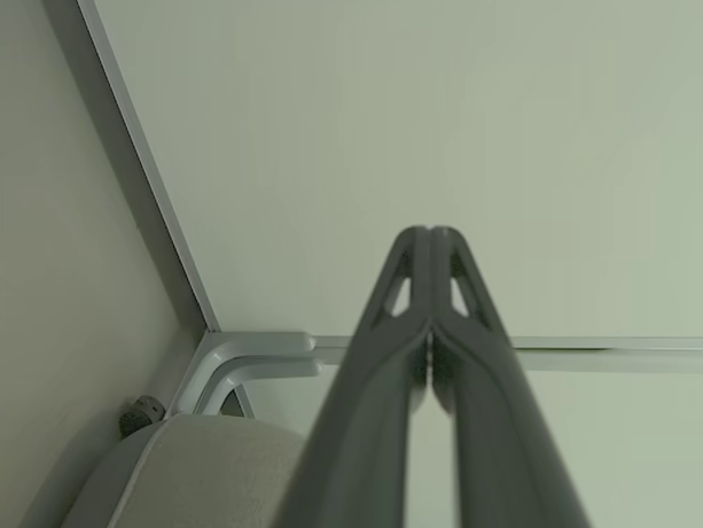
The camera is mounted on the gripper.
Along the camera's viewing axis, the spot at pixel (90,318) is 82.9cm out.
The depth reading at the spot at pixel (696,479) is 96.5cm.
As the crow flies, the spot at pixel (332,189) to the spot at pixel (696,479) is 85.3cm.
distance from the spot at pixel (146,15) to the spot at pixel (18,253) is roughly 32.8cm
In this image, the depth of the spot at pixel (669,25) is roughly 58.5cm.
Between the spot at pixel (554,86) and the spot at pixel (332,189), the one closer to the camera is the spot at pixel (554,86).
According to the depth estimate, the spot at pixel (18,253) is 71.2cm from the camera.
